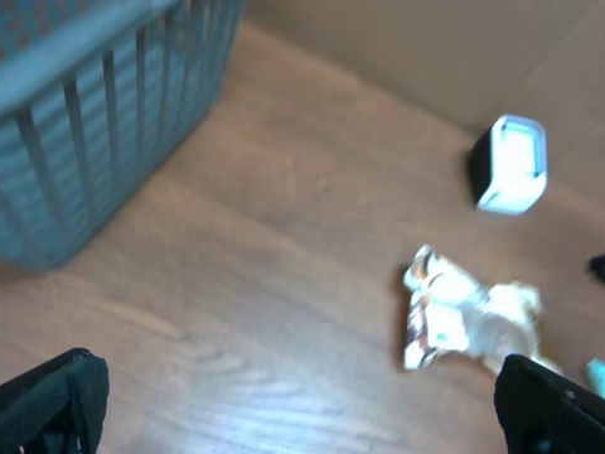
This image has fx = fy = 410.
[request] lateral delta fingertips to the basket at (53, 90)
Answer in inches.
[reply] Left 5.4 in.
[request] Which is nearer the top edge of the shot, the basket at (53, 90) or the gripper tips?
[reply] The basket at (53, 90).
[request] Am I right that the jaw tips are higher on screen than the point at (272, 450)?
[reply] Yes.
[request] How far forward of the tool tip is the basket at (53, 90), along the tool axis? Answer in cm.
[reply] 17.0 cm.
